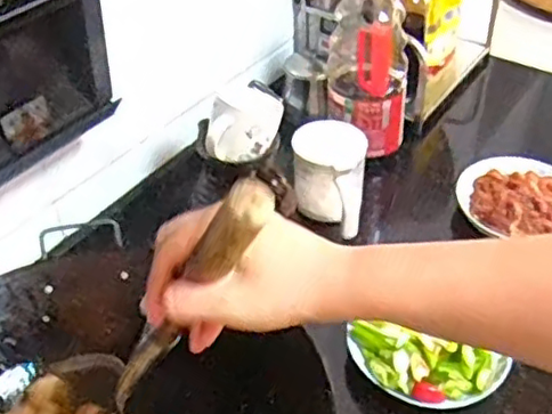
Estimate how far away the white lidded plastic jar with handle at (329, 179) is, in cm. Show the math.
Edges: (354, 125), (341, 237)
Actual size ≈ 15.2 cm
Apparent size = √((354 - 341)² + (237 - 125)²) = 113 px
Focal length ≈ 720 px
Distance = focal length · actual size / apparent size = 720 · 15.2 / 113 = 96.8 cm
